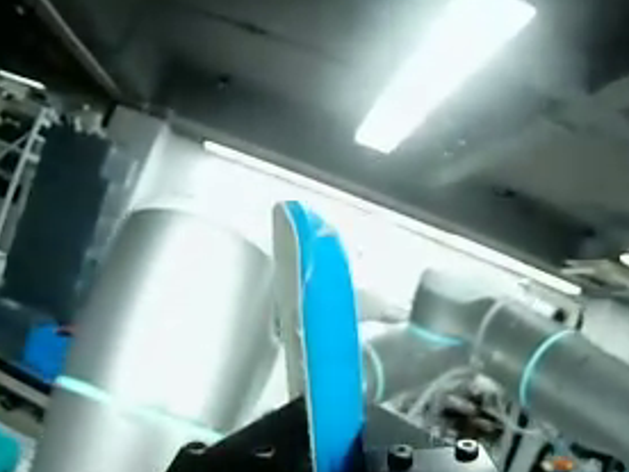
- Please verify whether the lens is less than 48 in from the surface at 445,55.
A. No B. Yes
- A
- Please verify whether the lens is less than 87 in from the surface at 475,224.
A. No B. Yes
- A
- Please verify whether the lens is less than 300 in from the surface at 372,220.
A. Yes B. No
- A
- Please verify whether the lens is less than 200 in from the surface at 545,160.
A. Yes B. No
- A
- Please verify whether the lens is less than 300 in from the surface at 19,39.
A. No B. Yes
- B
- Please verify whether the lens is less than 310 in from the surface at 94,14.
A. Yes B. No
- A
